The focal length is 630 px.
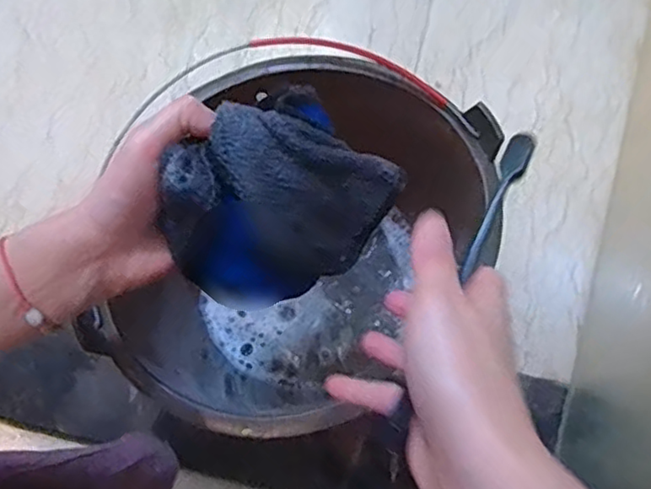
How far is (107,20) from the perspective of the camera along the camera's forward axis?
70.1 cm

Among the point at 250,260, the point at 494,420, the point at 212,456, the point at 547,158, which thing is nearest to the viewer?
the point at 494,420

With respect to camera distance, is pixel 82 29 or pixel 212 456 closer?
pixel 212 456

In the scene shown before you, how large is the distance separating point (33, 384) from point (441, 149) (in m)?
0.43

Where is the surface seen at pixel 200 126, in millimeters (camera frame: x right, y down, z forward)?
(-67, -63, 337)

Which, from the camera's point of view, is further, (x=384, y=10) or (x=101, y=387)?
(x=384, y=10)

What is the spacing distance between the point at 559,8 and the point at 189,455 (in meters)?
0.60

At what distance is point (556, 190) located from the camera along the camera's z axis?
630mm

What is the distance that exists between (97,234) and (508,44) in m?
0.51

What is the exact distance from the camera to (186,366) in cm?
56.7

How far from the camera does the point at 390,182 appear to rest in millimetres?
359

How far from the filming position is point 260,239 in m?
0.34

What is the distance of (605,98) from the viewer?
65.2 cm

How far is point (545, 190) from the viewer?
632 millimetres

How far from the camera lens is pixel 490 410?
0.739 feet

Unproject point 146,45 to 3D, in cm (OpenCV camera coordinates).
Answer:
(-19.7, -21.9, 69.3)

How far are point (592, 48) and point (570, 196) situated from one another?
0.17 metres

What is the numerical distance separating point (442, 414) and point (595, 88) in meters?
0.54

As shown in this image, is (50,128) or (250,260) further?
(50,128)

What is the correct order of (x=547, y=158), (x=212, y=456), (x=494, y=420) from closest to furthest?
(x=494, y=420)
(x=212, y=456)
(x=547, y=158)

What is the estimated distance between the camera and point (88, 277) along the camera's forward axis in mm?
337

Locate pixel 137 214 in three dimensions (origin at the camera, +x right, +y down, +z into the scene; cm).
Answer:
(-10.1, -1.6, 33.6)

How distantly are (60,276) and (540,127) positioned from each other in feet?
1.64
